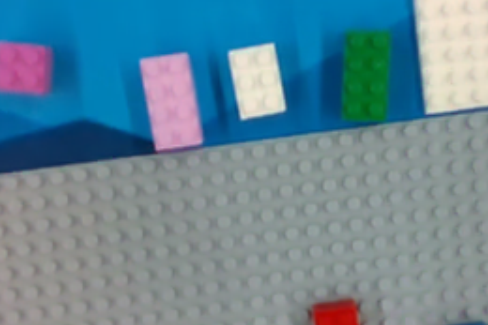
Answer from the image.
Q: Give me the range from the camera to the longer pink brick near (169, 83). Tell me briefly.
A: The depth of the longer pink brick near (169, 83) is 29.7 centimetres.
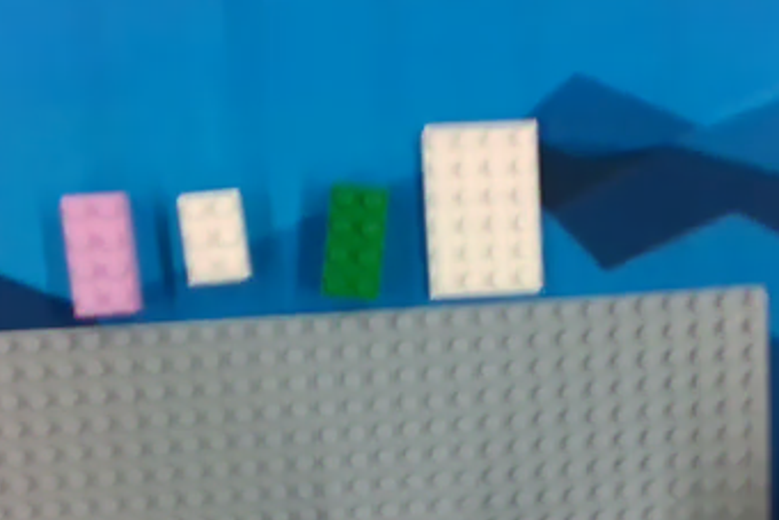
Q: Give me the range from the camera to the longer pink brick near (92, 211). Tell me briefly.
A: The depth of the longer pink brick near (92, 211) is 27.8 centimetres.
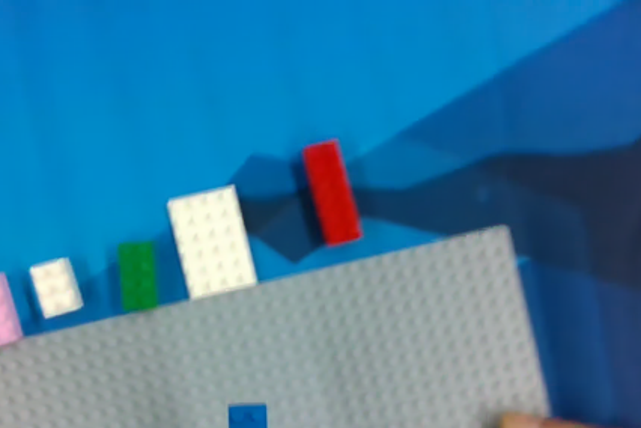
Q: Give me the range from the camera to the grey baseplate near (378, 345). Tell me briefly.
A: The depth of the grey baseplate near (378, 345) is 32.9 centimetres.
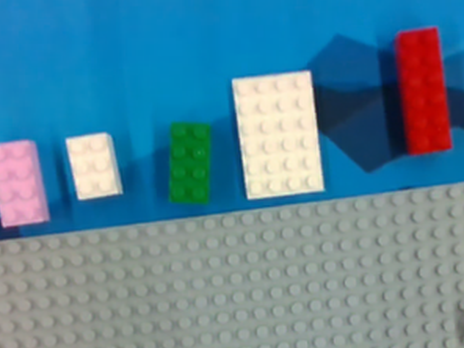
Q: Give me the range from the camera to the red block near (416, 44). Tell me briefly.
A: The depth of the red block near (416, 44) is 28.1 centimetres.
